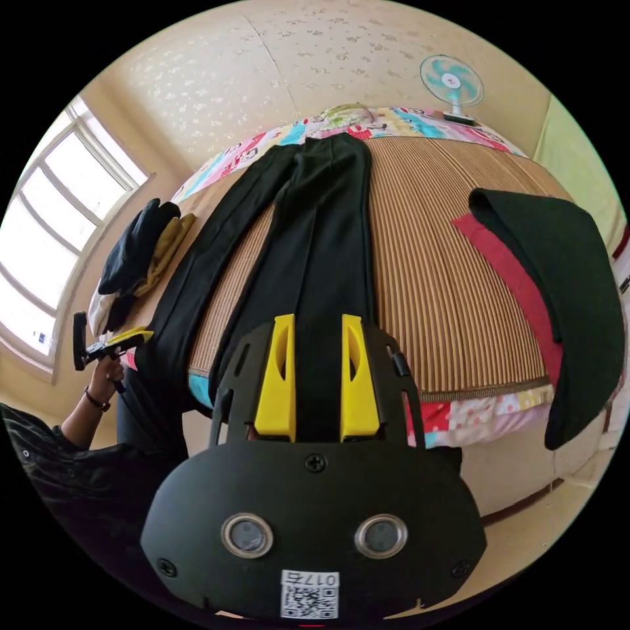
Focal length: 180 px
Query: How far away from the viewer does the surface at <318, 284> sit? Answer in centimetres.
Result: Around 22.2 centimetres
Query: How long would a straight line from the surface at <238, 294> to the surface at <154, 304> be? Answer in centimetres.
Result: Around 29.4 centimetres
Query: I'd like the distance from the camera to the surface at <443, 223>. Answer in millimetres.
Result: Around 207 millimetres
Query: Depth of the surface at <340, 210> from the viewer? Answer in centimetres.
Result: Around 26.8 centimetres
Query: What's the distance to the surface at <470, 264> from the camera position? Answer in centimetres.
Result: Around 17.5 centimetres
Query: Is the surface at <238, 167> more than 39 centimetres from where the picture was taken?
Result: Yes
